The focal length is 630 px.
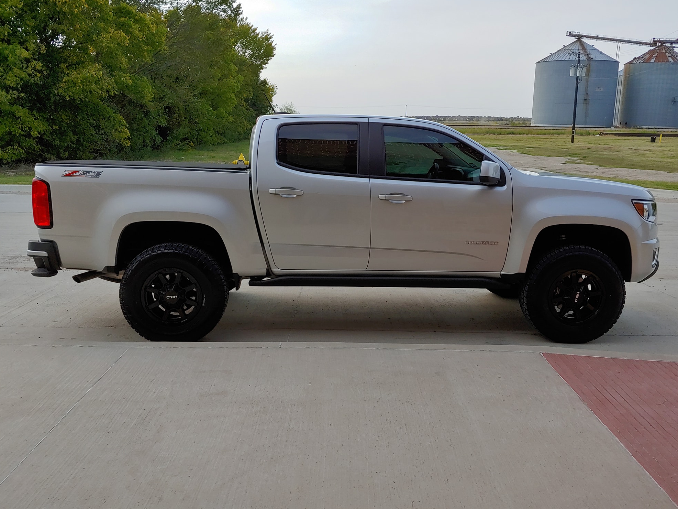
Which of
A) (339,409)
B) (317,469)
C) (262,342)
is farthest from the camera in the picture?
(262,342)

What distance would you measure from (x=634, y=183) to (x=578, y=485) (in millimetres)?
20607

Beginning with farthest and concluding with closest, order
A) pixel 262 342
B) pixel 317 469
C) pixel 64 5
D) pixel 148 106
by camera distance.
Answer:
pixel 148 106 > pixel 64 5 > pixel 262 342 > pixel 317 469

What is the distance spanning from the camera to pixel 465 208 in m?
5.29

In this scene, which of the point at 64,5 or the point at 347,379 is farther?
the point at 64,5

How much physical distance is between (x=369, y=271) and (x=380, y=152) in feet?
3.37

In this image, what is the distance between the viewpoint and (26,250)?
362 inches

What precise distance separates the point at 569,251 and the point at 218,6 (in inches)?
1463

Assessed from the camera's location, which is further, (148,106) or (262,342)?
(148,106)

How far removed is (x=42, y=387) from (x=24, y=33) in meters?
21.8

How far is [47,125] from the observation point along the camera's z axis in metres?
23.5

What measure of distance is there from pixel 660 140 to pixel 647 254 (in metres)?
65.8

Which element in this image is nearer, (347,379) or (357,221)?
(347,379)

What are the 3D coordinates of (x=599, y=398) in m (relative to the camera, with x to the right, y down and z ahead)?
(1.65, 0.91, 3.96)

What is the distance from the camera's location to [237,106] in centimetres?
5339

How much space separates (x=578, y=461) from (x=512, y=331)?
8.87ft

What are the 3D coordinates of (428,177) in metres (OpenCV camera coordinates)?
(0.77, -0.66, 5.38)

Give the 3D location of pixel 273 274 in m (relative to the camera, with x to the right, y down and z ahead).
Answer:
(-0.57, 0.17, 5.44)

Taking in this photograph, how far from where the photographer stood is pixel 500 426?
11.7 feet

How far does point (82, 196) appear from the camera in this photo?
5.12 m

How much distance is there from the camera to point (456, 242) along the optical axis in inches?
211

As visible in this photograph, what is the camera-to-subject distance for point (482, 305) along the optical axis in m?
6.78

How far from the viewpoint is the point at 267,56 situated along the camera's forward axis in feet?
200
